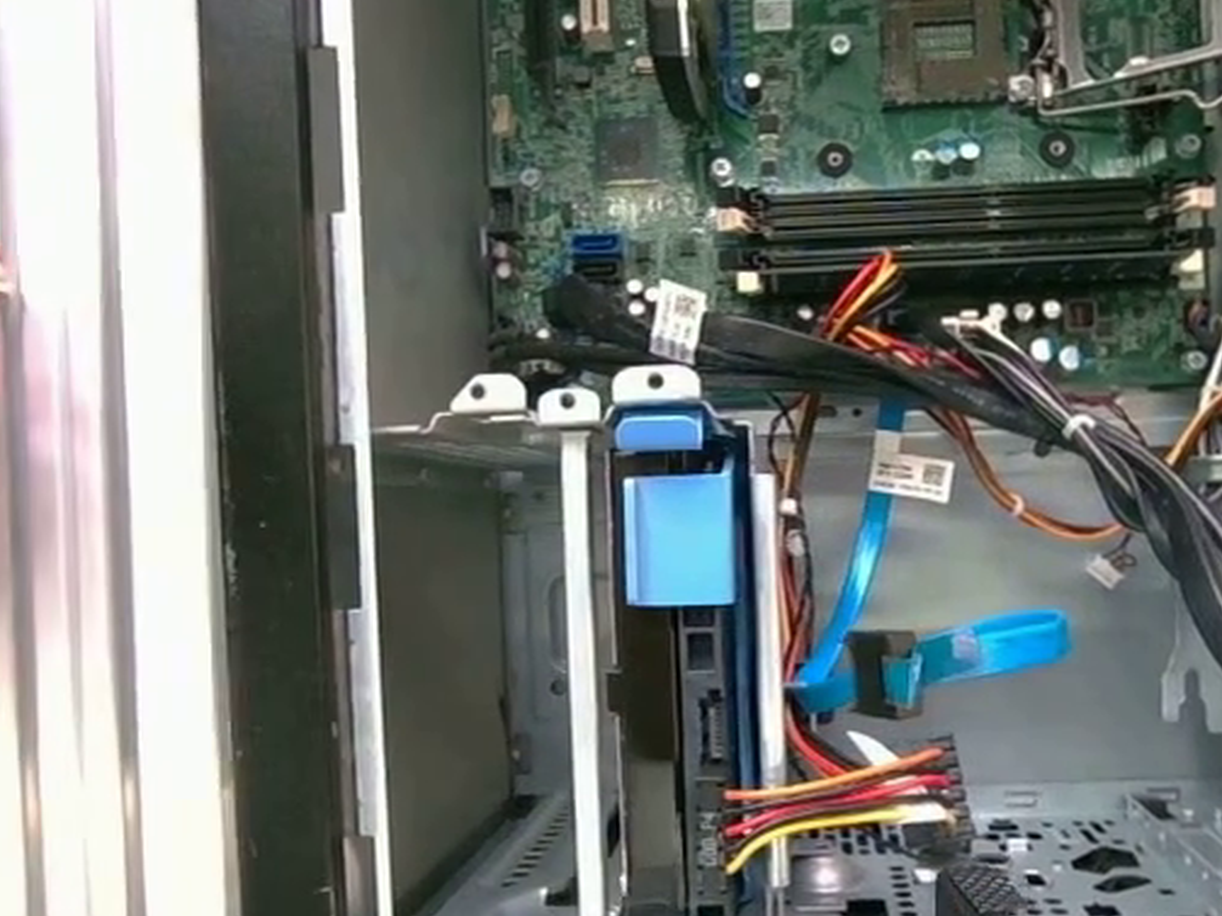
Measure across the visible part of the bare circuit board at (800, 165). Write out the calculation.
Real size ≈ 24.3 cm
Endpoints: (491, 165), (1206, 165)
Size in the image = 1206 - 491 = 715 px
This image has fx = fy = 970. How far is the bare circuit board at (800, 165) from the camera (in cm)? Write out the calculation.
Distance from the camera = focal length · real size / size in the image = 970 · 24.3 / 715 = 33.0 cm
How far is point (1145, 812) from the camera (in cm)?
31.9
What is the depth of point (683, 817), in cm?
20.0
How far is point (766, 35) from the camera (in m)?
0.329
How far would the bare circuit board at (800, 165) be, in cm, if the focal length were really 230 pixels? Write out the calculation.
Distance from the camera = focal length · real size / size in the image = 230 · 24.3 / 715 = 7.8 cm
